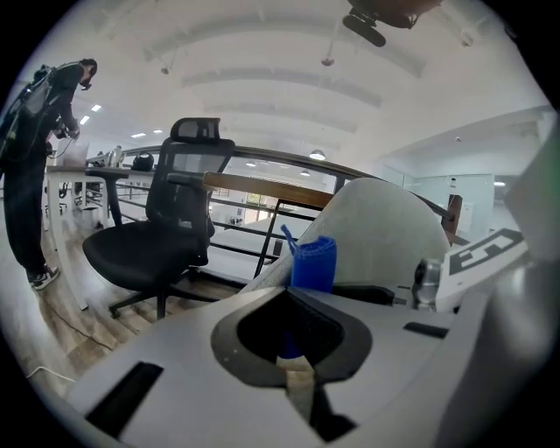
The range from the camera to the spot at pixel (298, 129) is 414.5 centimeters.
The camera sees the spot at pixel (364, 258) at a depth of 19.3 centimeters.
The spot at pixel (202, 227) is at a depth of 49.8 centimeters.
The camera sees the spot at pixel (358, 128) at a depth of 329.6 centimeters.
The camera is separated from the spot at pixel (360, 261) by 19.0 centimeters.
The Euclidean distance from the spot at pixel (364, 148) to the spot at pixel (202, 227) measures 426.3 centimeters.
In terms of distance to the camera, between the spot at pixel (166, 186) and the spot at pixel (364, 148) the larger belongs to the spot at pixel (364, 148).
